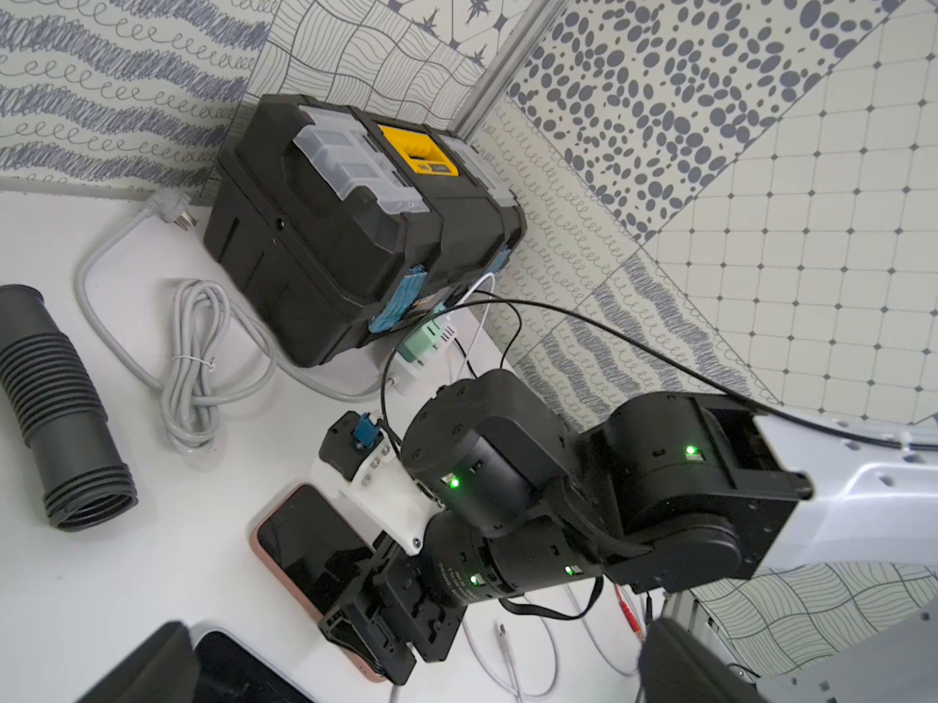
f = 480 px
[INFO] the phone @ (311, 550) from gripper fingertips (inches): 12
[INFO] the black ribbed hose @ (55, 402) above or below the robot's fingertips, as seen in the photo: above
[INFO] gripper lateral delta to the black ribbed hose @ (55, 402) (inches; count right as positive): -9
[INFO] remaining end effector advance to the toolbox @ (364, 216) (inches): 14
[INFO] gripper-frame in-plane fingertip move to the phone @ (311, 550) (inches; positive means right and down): [-3, 8]
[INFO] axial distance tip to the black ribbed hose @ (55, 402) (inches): 8
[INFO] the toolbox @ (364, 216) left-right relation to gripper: left
